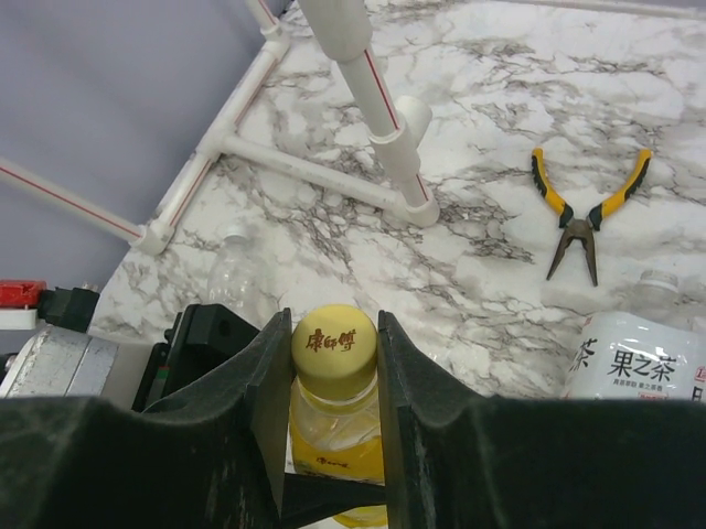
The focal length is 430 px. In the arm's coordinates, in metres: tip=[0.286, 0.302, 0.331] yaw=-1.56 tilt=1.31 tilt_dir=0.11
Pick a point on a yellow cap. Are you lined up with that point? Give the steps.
Yellow cap: at (334, 341)
Spot straight below the gripper: (339, 324)
Offset right in the picture ~ 0.003 m
Offset up in the picture ~ -0.009 m
Picture right, in the arm's axes = (cos(yaw), sin(yaw)) = (cos(-1.56), sin(-1.56)) = (0.011, -1.000)
Picture up, in the arm's axes = (-sin(yaw), cos(yaw)) = (1.000, 0.011)
Move = offset right * picture right + offset up * picture up = 0.003 * (0.011, -1.000) + (-0.009) * (1.000, 0.011) = (-0.009, -0.003) m
Target = tip + move = (0.286, 0.302) + (-0.009, -0.003) = (0.277, 0.299) m
Distance to move = sqrt((-0.009)**2 + (-0.003)**2) = 0.009 m
Lined up (within 0.02 m)? 0.009 < 0.02, so yes
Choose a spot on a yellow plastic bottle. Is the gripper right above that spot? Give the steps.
Yellow plastic bottle: at (334, 412)
Spot straight below the gripper: (339, 324)
Offset right in the picture ~ -0.012 m
Offset up in the picture ~ -0.027 m
Picture right, in the arm's axes = (cos(yaw), sin(yaw)) = (cos(-1.56), sin(-1.56)) = (0.011, -1.000)
Picture up, in the arm's axes = (-sin(yaw), cos(yaw)) = (1.000, 0.011)
Move = offset right * picture right + offset up * picture up = -0.012 * (0.011, -1.000) + (-0.027) * (1.000, 0.011) = (-0.027, 0.012) m
Target = tip + move = (0.286, 0.302) + (-0.027, 0.012) = (0.259, 0.314) m
Distance to move = sqrt((-0.027)**2 + 0.012**2) = 0.030 m
Lined up (within 0.02 m)? 0.030 >= 0.02, so no
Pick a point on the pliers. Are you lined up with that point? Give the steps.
Pliers: at (577, 228)
Spot straight below the gripper: (339, 324)
Offset right in the picture ~ 0.124 m
Offset up in the picture ~ 0.165 m
Picture right, in the arm's axes = (cos(yaw), sin(yaw)) = (cos(-1.56), sin(-1.56)) = (0.011, -1.000)
Picture up, in the arm's axes = (-sin(yaw), cos(yaw)) = (1.000, 0.011)
Move = offset right * picture right + offset up * picture up = 0.124 * (0.011, -1.000) + 0.165 * (1.000, 0.011) = (0.166, -0.122) m
Target = tip + move = (0.286, 0.302) + (0.166, -0.122) = (0.452, 0.180) m
Distance to move = sqrt(0.166**2 + (-0.122)**2) = 0.206 m
Lined up (within 0.02 m)? 0.206 >= 0.02, so no
